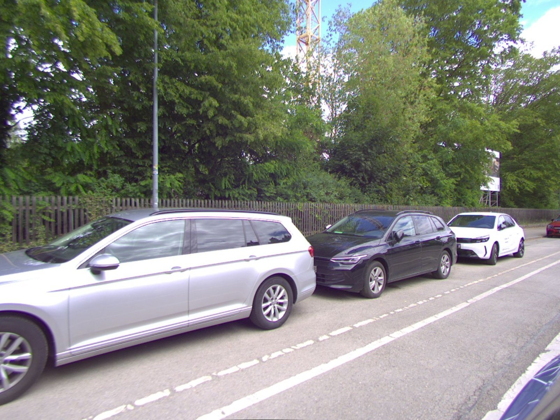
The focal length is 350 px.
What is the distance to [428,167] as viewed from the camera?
18.4m

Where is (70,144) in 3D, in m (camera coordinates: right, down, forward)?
(-4.52, -1.36, 7.30)

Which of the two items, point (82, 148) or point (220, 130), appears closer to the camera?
point (82, 148)

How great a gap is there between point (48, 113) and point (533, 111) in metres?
33.0

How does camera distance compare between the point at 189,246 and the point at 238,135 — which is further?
the point at 238,135

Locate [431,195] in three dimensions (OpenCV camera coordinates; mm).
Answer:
(7702, -712, 18125)

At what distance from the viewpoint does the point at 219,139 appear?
28.2 ft

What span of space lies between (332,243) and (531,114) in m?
29.2

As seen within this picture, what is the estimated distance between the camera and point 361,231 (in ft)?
22.4

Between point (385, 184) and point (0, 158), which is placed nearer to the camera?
point (0, 158)

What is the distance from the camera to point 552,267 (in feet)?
31.1

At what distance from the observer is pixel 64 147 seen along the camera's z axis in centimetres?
732

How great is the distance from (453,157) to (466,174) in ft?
8.30

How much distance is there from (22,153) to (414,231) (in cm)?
818

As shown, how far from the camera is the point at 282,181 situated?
38.6 feet

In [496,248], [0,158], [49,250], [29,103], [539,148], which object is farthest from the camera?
[539,148]

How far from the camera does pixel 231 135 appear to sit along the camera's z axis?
28.5 feet

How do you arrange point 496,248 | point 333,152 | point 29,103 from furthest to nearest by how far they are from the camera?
point 333,152, point 496,248, point 29,103

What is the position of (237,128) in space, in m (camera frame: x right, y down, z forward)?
(-1.07, -1.96, 8.68)

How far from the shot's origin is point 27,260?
2.94 meters

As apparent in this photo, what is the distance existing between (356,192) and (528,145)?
24.9 m

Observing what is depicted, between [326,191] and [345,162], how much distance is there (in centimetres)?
211

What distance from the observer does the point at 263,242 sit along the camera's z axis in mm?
4365
